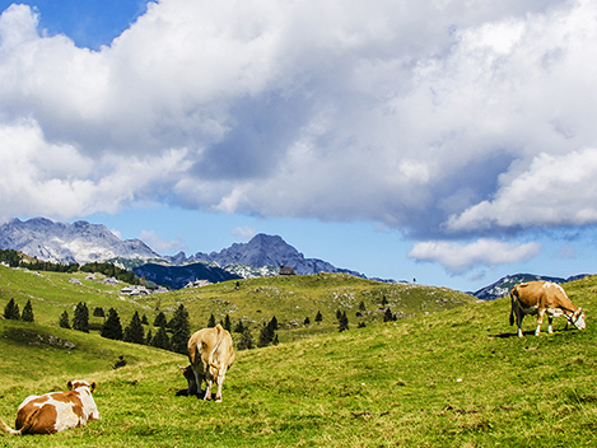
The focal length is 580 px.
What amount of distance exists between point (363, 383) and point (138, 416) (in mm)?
9741

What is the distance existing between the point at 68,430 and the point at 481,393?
13.1 metres

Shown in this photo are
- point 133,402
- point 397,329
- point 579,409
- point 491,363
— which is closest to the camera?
point 579,409

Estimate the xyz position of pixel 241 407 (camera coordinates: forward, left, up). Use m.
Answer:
(19.61, 2.09, -6.32)

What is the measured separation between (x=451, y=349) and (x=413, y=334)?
21.2 feet

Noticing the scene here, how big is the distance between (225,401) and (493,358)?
483 inches

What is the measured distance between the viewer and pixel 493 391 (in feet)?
65.2

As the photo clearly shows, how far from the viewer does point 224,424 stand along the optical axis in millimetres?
17106

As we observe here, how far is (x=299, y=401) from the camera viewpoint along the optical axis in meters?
20.9

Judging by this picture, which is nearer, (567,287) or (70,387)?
(70,387)

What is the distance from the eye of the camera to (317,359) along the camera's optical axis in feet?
105

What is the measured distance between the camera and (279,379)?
25.5 metres

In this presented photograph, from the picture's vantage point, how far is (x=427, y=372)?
25.8 m

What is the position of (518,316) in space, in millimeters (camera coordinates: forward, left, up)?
(30944, -10646, -4675)

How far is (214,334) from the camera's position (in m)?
22.2

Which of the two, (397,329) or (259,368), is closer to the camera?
(259,368)

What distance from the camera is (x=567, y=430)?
12441 millimetres

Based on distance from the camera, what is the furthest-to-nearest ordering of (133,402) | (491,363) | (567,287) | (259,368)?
(567,287), (259,368), (491,363), (133,402)

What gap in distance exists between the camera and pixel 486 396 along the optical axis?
61.1ft

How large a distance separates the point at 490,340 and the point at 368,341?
301 inches

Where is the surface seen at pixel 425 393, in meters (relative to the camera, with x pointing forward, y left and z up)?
(21.08, -4.24, -5.98)

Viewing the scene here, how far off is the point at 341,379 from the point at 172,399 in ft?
24.4
